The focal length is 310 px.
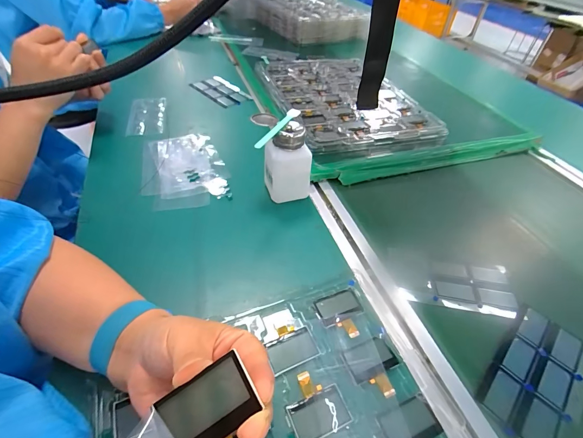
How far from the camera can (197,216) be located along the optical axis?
1.337 feet

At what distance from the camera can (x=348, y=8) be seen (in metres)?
0.96

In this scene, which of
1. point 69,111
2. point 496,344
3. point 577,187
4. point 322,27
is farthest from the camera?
point 69,111

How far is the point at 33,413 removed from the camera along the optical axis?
18.9 cm

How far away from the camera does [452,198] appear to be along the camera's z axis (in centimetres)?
49.0

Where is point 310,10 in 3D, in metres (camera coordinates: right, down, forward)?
(0.059, -0.640, 0.957)

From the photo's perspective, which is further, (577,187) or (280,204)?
(577,187)

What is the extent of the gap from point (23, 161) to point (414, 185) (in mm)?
583

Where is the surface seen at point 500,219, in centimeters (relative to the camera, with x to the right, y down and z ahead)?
(31.1, 0.1, 46.2)

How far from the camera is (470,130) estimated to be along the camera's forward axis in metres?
0.78

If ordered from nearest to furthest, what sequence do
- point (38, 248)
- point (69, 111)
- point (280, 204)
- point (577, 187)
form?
point (38, 248) < point (280, 204) < point (577, 187) < point (69, 111)

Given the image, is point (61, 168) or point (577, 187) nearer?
point (577, 187)

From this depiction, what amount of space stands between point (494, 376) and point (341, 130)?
0.40 m

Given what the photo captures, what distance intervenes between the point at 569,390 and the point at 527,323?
6.3 centimetres

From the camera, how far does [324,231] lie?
15.70 inches

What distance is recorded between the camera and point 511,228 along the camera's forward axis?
44.8cm

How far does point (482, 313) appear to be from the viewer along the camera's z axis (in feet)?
1.09

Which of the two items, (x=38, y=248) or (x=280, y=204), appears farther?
(x=280, y=204)

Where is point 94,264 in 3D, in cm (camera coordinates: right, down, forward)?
(-18.3, 4.2, 29.1)

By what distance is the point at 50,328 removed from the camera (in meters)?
0.24

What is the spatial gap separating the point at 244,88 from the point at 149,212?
0.39 m

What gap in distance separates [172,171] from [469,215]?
0.45 m

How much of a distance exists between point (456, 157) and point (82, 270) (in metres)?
0.56
